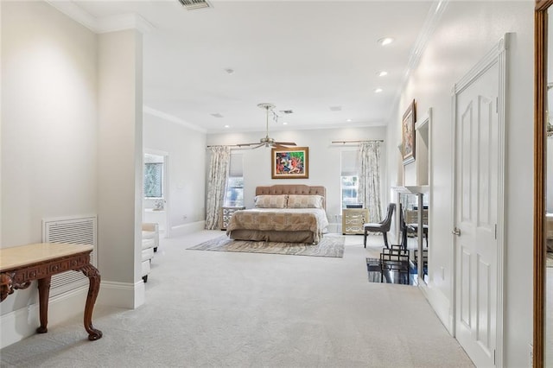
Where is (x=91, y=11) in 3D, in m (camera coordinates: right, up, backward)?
(-1.83, 1.70, -3.01)

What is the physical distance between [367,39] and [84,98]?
3.12 meters

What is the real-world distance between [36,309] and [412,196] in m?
4.35

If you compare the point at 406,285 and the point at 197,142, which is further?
the point at 197,142

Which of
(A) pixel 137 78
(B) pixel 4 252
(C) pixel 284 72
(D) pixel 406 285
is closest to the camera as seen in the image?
(B) pixel 4 252

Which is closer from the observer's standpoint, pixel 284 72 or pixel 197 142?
pixel 284 72

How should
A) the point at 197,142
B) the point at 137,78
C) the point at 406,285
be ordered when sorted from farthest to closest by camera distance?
the point at 197,142
the point at 406,285
the point at 137,78

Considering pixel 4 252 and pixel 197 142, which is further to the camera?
pixel 197 142

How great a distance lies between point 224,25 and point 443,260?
10.5ft

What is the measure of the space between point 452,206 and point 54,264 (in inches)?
122

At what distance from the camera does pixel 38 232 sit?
8.70 feet

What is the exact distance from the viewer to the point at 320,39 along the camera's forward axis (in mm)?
3510

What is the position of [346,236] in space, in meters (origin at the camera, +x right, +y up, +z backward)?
(1.77, -1.32, -7.68)

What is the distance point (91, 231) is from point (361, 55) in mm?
3791

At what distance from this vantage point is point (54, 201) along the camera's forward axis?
279cm

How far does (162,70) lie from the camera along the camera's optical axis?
14.7ft

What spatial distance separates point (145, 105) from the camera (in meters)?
6.42

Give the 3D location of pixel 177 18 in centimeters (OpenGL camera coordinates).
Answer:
(-101, 168, -311)

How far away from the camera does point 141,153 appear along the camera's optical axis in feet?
10.6

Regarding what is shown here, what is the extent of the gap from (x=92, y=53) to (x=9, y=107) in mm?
1064

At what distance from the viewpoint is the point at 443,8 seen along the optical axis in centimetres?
275

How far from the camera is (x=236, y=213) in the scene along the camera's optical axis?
22.4 feet

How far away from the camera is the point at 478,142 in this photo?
2047mm
